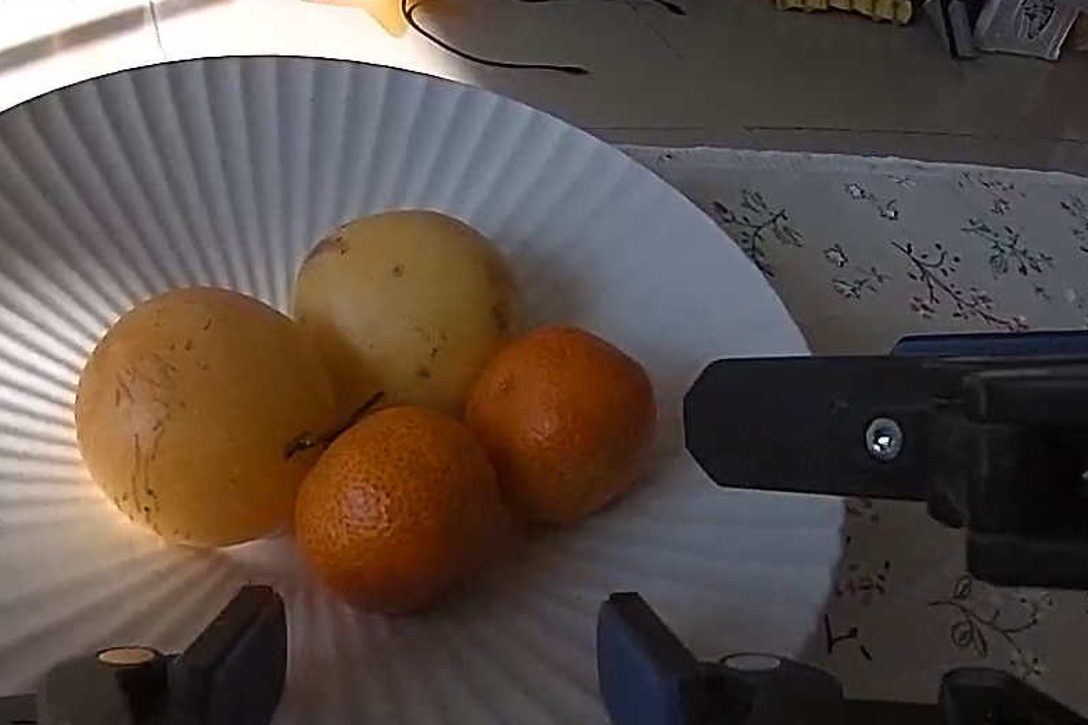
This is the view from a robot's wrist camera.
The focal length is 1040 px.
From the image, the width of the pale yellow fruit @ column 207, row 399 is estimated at 4.4 centimeters.
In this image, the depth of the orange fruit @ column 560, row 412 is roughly 18.2 centimeters.
